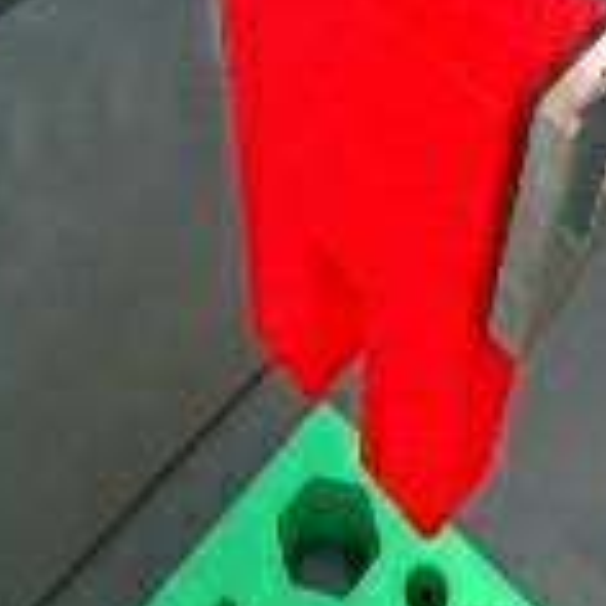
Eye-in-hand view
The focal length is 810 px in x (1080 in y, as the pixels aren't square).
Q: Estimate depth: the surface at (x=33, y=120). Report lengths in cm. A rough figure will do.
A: ~43 centimetres
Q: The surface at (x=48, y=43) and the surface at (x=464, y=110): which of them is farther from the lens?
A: the surface at (x=48, y=43)
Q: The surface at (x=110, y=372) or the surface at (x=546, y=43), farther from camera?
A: the surface at (x=110, y=372)
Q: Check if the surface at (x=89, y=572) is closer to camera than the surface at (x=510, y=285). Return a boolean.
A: false
